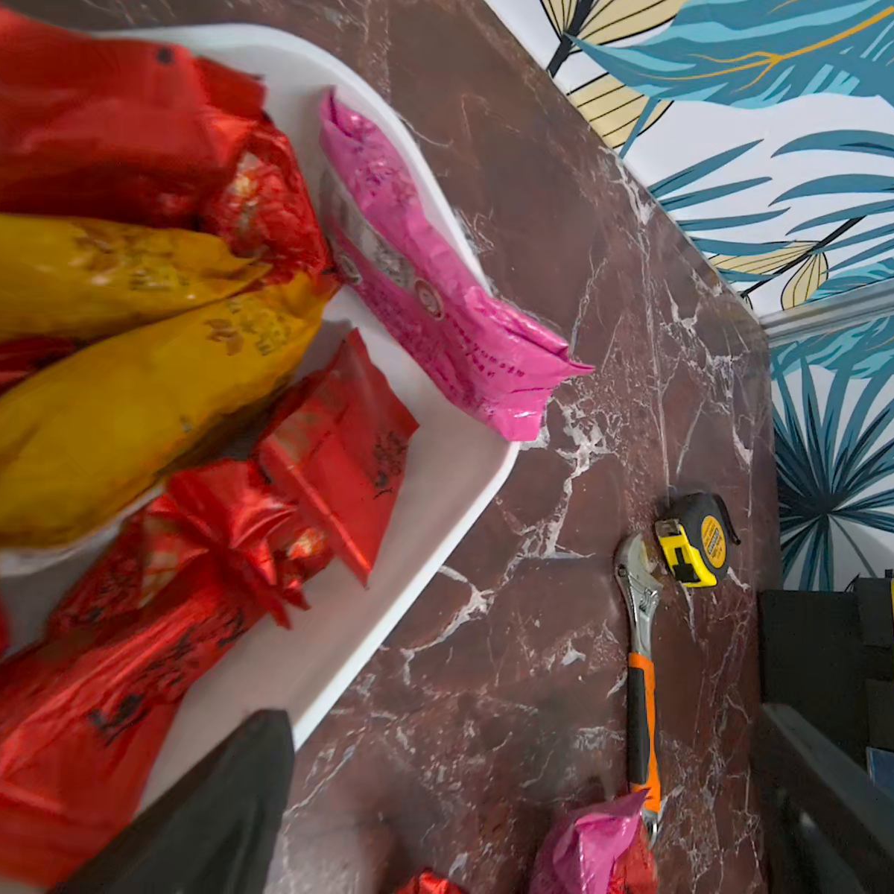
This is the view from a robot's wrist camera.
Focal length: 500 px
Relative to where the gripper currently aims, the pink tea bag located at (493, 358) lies 0.9 centimetres left and 3.4 centimetres up.
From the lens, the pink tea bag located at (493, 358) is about 17.5 centimetres away.
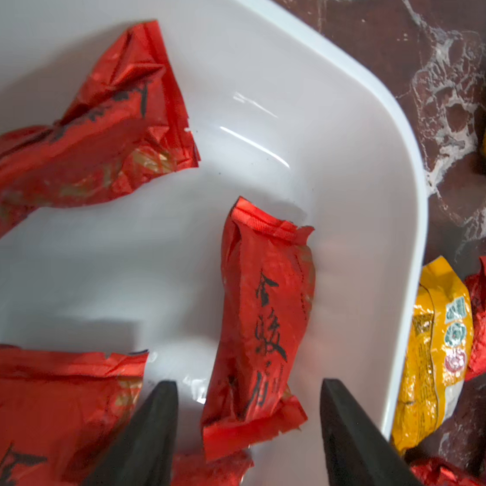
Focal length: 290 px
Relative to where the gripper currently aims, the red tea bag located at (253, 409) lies 0.2 centimetres right and 1.6 centimetres down.
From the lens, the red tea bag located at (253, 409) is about 10.6 centimetres away.
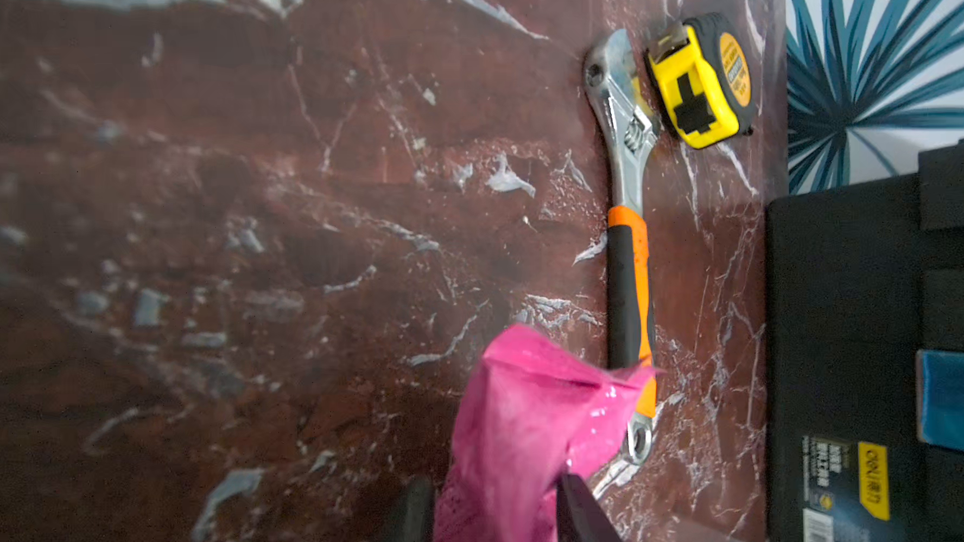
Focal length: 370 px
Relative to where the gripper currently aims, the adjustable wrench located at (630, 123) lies 7.0 centimetres right and 7.2 centimetres up.
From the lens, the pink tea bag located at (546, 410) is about 8.6 centimetres away.
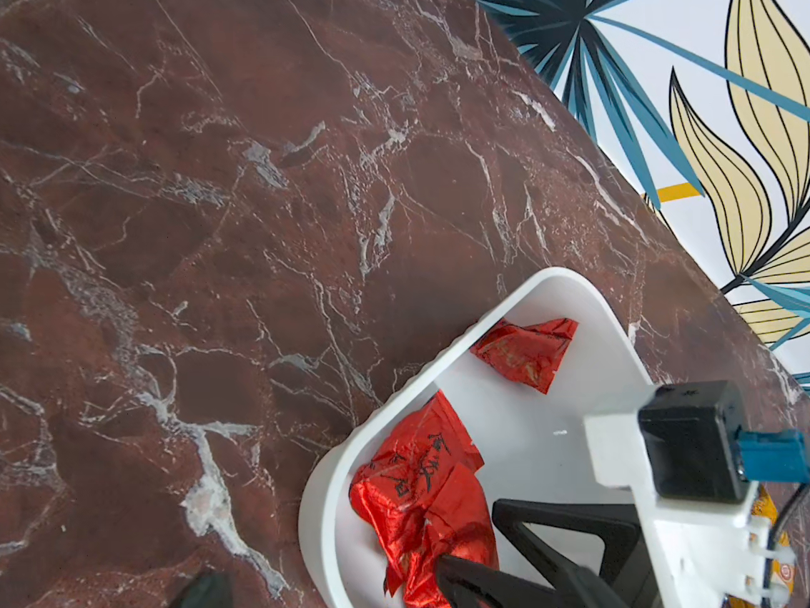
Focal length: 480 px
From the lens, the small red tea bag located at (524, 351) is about 31.9 centimetres away.
